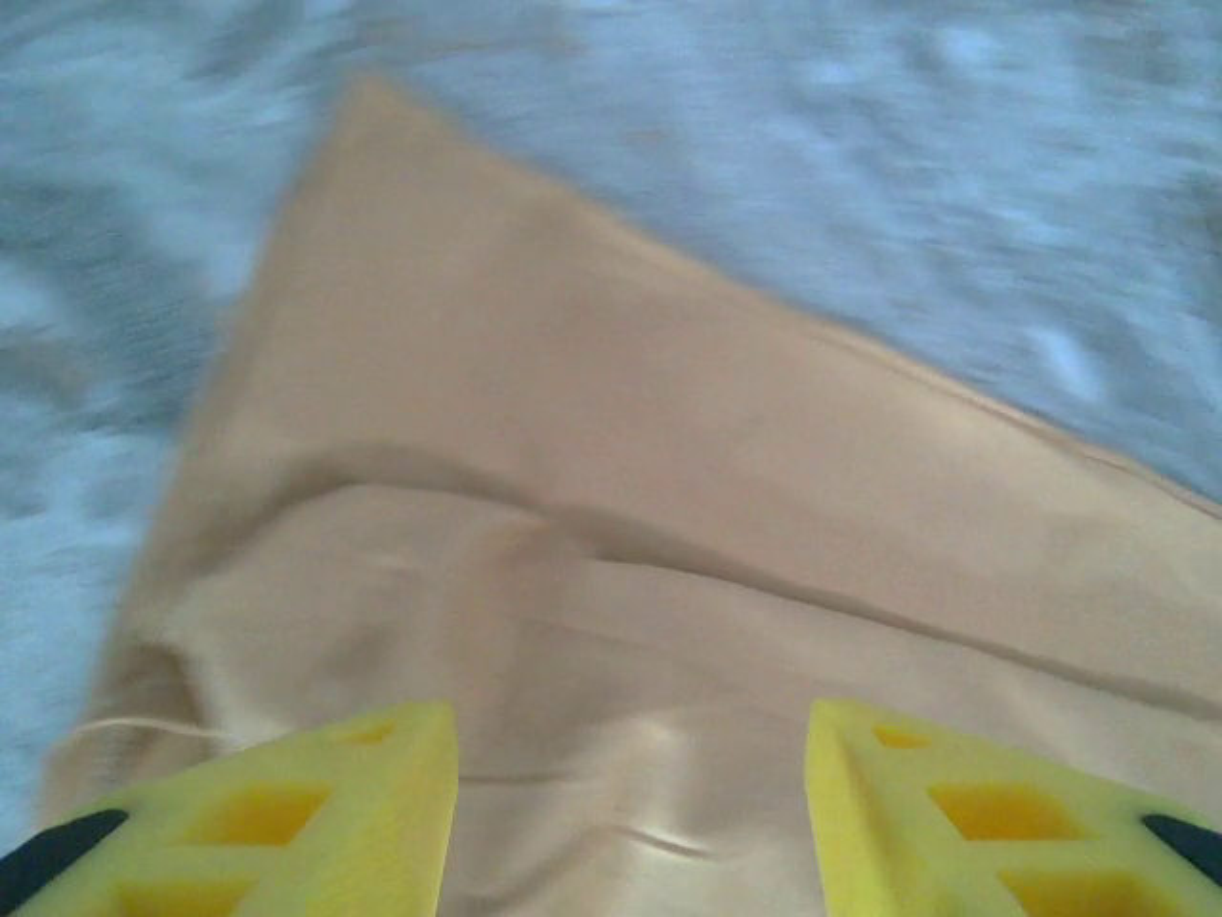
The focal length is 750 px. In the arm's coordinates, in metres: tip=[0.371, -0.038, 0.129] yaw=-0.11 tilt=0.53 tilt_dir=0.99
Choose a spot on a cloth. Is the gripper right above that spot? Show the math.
Cloth: pixel (524, 469)
Going straight down, the gripper lands at: (520, 595)
Offset right in the image ≈ 0.001 m
Offset up in the image ≈ 0.035 m
Image right, in the arm's axes = (cos(yaw), sin(yaw)) = (cos(-0.11), sin(-0.11)) = (0.994, -0.110)
Image up, in the arm's axes = (-sin(yaw), cos(yaw)) = (0.110, 0.994)
Move = offset right · image right + offset up · image up = 0.001 · (0.994, -0.110) + 0.035 · (0.110, 0.994) = (0.005, 0.035) m
New position = tip + move = (0.371, -0.038) + (0.005, 0.035) = (0.376, -0.003) m
Length of the move = √(0.005² + 0.035²) = 0.035 m
Lined up (within 0.02 m)? 0.035 ≥ 0.02, so no
